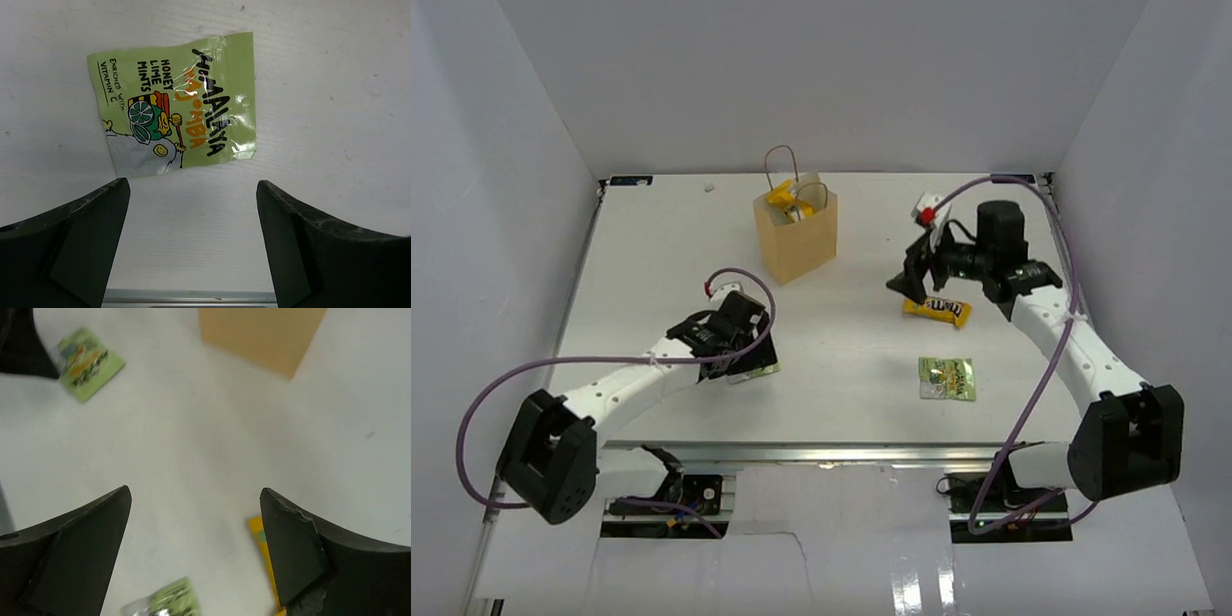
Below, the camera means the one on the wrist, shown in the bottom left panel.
**distance camera the yellow candy wrapper at x=259, y=532
Roughly is fine.**
Estimated at 313mm.

**what is distance of the tan paper bag at x=262, y=334 to the camera
Roughly is fine.**
Roughly 295mm from the viewpoint.

**Which is further into the scene, the spot at x=16, y=551 or the spot at x=380, y=421?**
It would be the spot at x=380, y=421.

**depth from camera for the spot at x=121, y=480
Roughly is fine.**
The camera is 347mm from the spot at x=121, y=480.

**The spot at x=280, y=381 vs the spot at x=362, y=548, which is nearer the lens?**
The closer one is the spot at x=362, y=548.

**Estimate the camera's range to the spot at x=138, y=465. Roughly is fine.**
Around 352mm.

